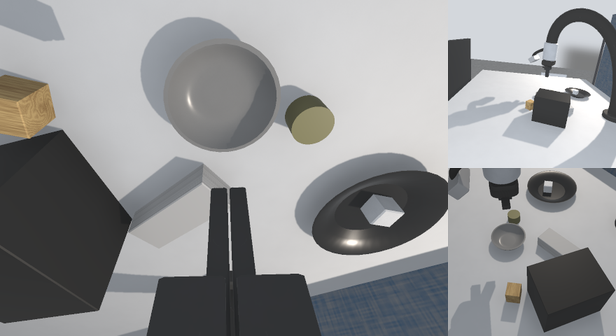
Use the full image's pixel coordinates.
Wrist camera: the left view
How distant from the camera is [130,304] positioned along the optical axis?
16.81 inches

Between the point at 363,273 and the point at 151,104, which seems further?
the point at 363,273

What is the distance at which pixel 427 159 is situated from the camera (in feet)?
0.75

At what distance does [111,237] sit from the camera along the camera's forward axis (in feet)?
0.75

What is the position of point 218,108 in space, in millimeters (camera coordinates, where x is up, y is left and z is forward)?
(48, 5, 185)

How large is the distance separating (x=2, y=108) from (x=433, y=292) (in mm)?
641

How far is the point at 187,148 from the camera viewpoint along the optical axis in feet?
0.70

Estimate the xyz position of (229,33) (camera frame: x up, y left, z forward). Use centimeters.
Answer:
(9.2, -0.4, 15.5)

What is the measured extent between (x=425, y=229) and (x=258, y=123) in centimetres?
25.1

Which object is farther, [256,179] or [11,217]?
[256,179]

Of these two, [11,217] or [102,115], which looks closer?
[11,217]

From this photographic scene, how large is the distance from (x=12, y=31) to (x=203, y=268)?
334mm

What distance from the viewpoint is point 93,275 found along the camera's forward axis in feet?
0.65

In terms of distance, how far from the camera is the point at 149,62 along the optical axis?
0.17 metres

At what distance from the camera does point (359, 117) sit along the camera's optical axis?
19.7 centimetres

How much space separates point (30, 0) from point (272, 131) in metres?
0.19

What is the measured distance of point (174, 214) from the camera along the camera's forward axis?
225mm
